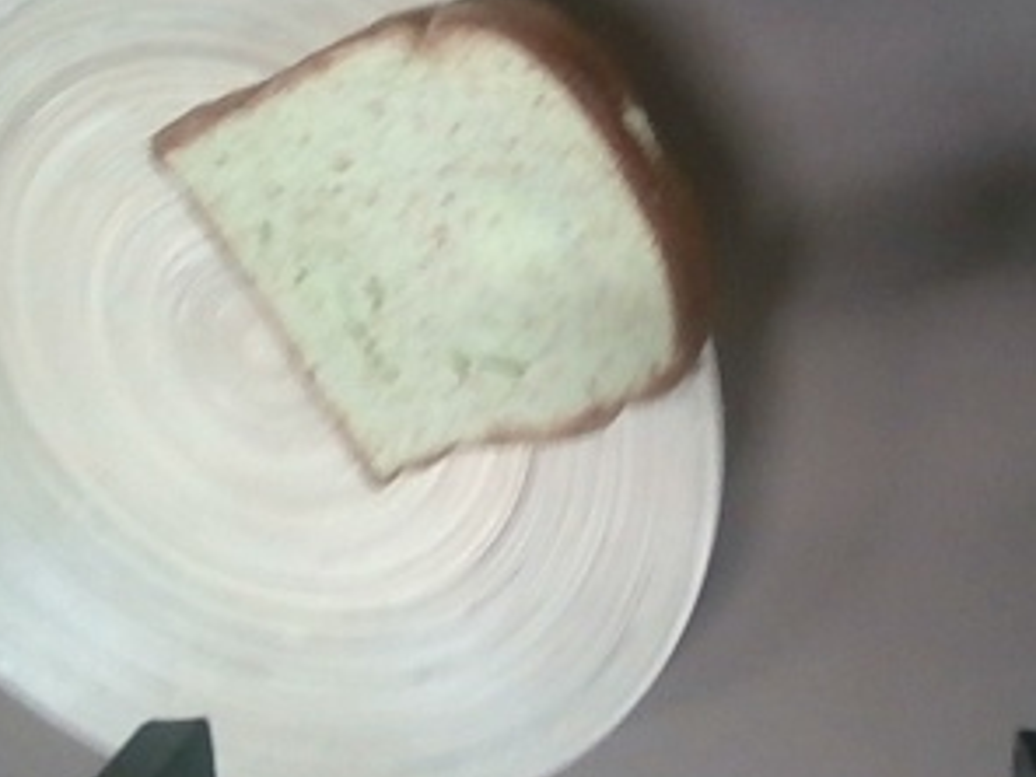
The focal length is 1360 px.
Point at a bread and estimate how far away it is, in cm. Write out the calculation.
Pixel: (446, 246)
Endpoints: (344, 40), (573, 437)
Apparent span = sqrt((573 - 344)^2 + (437 - 40)^2) = 458 px
Real span: about 11.3 cm
Distance = focal length * real span / apparent span = 1360 * 11.3 / 458 = 33.6 cm
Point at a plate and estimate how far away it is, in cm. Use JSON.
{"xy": [47, 302], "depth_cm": 42.0}
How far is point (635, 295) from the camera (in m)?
0.316
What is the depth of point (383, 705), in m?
0.436
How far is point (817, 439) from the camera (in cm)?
38.3
